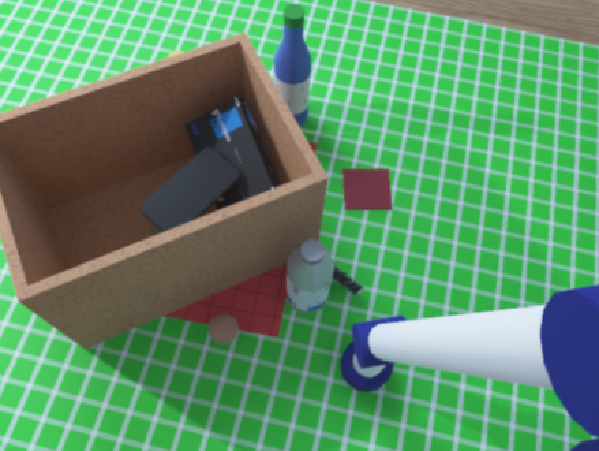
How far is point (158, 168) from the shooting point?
3.024 ft

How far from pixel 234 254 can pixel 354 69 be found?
486mm

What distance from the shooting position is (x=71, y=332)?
717mm

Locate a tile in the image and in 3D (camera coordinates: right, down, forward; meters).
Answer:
[366,189], at (0.112, -0.060, 0.917)

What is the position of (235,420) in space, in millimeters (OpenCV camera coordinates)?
(-90, 272, 748)

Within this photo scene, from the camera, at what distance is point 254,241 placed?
2.398ft

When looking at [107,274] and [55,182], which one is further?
[55,182]

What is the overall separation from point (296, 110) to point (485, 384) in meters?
0.525

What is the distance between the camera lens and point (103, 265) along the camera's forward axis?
61.0cm

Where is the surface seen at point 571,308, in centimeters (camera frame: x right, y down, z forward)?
(10.2, 3.1, 20.5)

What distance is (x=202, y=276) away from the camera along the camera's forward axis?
0.754 m

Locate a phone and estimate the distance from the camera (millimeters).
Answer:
(190,190), 758 millimeters

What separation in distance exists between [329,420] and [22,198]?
521mm

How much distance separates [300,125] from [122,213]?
13.48 inches

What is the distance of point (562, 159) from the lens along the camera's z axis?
0.960 m

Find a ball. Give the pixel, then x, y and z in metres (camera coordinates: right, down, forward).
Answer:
(223, 328), at (-0.108, 0.146, 0.762)

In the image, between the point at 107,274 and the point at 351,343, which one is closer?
the point at 107,274

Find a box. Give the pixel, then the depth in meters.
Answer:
[236,148], 0.790 meters

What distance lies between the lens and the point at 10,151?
0.740 metres

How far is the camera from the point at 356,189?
91.7cm
